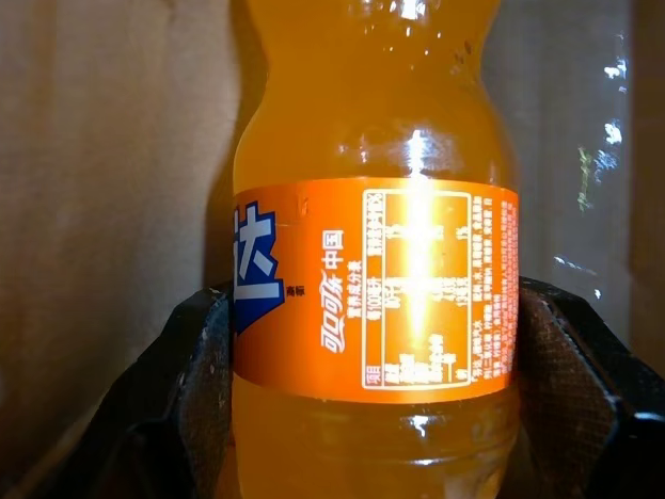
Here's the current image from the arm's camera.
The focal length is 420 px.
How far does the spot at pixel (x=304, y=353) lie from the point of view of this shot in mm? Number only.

70

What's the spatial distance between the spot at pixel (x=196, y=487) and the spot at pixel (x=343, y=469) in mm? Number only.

23

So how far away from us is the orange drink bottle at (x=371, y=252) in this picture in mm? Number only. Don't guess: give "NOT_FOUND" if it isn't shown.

69

